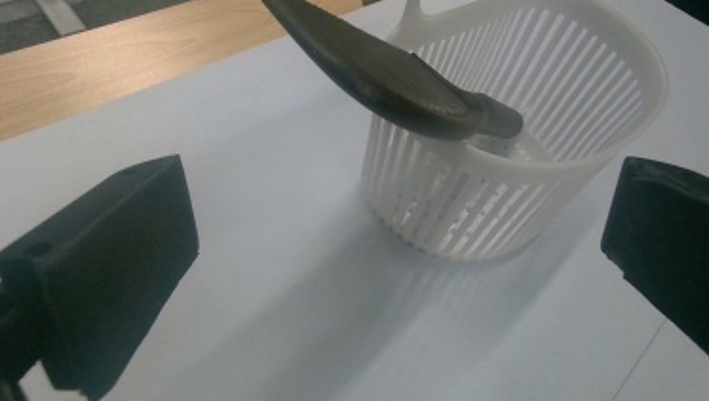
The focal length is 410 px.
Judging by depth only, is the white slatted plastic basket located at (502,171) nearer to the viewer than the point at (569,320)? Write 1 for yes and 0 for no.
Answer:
1
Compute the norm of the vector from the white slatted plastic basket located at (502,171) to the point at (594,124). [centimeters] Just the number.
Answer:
10.7
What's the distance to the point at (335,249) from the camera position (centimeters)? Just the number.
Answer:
21.7
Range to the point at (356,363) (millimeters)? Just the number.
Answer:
186
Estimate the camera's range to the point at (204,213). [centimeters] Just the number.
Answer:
21.9
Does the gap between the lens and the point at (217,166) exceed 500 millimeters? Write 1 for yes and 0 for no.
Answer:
0
